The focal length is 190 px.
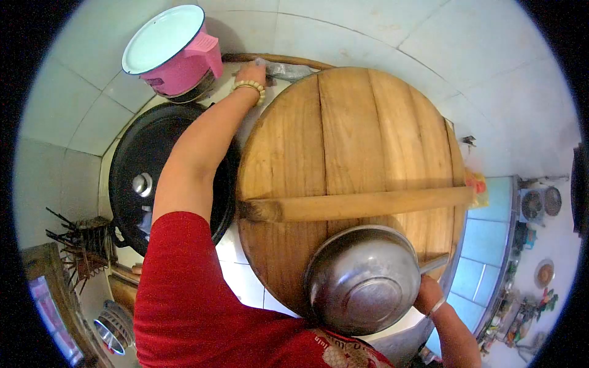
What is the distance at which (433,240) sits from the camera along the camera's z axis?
38.1cm

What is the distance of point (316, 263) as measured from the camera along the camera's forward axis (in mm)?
292

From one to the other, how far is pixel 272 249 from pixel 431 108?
0.528m

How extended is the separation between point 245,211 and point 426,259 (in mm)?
451

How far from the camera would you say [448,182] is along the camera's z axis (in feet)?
1.287

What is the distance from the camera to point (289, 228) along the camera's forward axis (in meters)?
0.316

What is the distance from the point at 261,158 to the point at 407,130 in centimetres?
32.6

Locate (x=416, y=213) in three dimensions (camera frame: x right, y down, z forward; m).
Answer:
(0.259, 0.051, 0.360)

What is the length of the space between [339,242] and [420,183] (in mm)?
249

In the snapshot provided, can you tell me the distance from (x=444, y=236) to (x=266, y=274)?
0.463 metres

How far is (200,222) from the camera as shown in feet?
0.622

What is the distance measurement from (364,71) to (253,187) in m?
0.350

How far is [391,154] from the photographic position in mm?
351

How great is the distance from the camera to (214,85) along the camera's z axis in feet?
1.334

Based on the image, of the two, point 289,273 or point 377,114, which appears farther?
point 377,114

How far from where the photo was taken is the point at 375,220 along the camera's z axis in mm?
349

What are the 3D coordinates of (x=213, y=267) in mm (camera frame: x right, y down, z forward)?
(-109, 97, 203)

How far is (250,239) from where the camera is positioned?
12.00 inches

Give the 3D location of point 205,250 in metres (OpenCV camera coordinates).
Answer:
(-0.114, 0.072, 0.197)
